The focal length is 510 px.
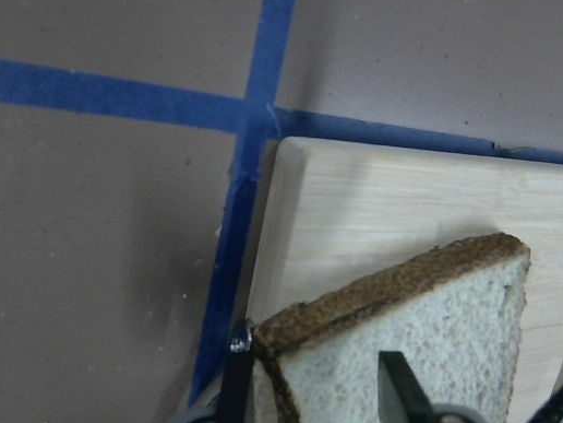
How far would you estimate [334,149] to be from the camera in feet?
0.501

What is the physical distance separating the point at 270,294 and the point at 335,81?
0.070 m

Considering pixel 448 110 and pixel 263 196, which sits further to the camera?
pixel 448 110

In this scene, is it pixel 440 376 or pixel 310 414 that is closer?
pixel 310 414

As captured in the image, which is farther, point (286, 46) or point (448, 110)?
point (448, 110)

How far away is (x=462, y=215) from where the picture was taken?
0.602ft

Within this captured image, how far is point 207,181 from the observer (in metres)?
0.150

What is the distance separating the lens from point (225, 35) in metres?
0.137

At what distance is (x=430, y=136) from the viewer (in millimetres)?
184

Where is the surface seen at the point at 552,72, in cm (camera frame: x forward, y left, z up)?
(20.3, -10.9, 5.6)

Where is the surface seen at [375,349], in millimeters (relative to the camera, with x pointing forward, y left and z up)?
(167, -31, -45)

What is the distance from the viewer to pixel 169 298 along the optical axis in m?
0.157

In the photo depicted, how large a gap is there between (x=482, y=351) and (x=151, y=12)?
0.166 meters

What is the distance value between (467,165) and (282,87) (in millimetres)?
73

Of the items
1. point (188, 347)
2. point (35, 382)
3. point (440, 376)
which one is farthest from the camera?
point (440, 376)

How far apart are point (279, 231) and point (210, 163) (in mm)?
29

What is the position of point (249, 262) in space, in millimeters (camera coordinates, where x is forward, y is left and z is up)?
(166, 11, -17)

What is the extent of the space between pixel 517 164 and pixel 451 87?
0.040 metres

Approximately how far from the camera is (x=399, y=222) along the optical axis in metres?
0.171

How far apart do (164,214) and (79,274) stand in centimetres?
2.8

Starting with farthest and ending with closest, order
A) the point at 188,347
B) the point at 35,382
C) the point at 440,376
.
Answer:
the point at 440,376, the point at 188,347, the point at 35,382

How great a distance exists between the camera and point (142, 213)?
14.4 centimetres

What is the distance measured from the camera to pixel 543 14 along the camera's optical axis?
0.623ft
